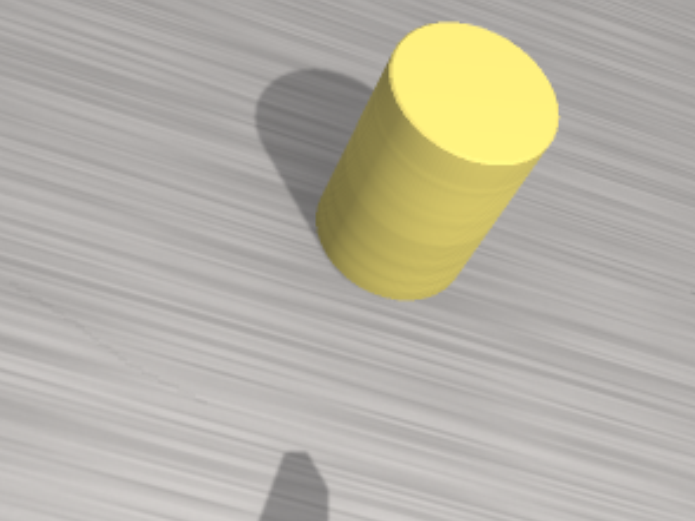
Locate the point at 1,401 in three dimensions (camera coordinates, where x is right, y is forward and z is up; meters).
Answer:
(-0.056, 0.206, -0.023)

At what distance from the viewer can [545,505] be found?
227 mm

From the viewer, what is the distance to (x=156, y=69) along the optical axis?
0.254 m

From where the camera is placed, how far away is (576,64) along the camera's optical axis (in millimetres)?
292

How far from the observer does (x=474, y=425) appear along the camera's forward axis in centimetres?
23.1

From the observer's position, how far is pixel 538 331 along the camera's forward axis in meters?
0.247

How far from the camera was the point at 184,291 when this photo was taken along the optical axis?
228 millimetres

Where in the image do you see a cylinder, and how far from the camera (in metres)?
(434, 159), 0.207 metres

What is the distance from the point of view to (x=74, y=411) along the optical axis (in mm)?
209

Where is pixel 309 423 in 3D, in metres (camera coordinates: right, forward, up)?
(-0.007, 0.221, -0.028)

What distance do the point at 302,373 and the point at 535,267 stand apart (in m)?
0.058

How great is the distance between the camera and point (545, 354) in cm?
24.5
